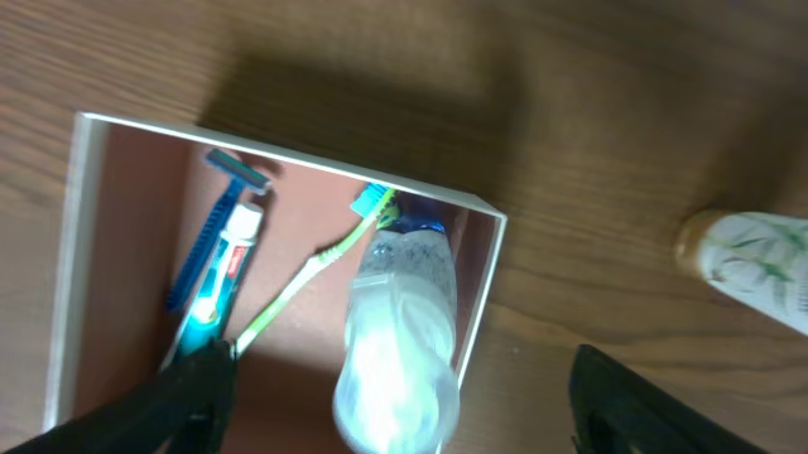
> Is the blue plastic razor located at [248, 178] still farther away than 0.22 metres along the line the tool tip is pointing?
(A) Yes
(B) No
B
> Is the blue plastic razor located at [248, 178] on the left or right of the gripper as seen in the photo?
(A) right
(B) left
B
